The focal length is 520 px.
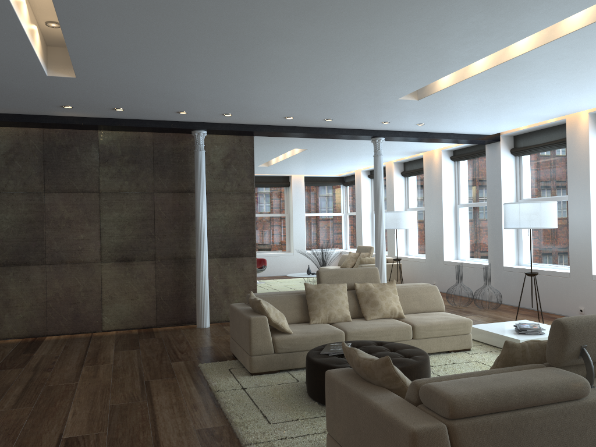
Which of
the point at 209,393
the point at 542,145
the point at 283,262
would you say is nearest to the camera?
the point at 209,393

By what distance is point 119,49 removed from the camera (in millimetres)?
4393

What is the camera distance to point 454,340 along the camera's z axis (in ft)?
18.7

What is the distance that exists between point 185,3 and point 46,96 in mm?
3131

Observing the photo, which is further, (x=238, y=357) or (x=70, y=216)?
(x=70, y=216)

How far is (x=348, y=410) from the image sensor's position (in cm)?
277

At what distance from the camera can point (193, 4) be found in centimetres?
356

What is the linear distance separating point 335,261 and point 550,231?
26.3ft

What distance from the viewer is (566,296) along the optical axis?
25.7 feet

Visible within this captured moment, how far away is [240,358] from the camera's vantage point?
5346 millimetres

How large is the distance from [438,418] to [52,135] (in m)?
6.72

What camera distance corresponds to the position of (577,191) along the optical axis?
762 centimetres

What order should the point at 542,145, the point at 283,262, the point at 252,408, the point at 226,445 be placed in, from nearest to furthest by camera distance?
the point at 226,445, the point at 252,408, the point at 542,145, the point at 283,262

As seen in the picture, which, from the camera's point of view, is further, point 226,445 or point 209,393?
point 209,393

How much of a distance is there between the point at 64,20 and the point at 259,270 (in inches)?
386

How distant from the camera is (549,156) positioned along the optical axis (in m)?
8.58

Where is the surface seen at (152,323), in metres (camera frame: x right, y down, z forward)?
(-2.15, 1.48, 7.63)

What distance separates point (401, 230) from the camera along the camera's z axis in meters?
12.8

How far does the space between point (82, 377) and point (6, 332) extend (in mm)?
2624

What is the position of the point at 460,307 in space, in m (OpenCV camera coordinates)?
(2.80, 1.45, 8.90)

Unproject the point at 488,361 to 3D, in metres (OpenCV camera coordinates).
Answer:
(1.95, 1.42, 5.30)

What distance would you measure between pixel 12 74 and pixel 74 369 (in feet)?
9.99

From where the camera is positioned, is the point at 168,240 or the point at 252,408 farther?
the point at 168,240
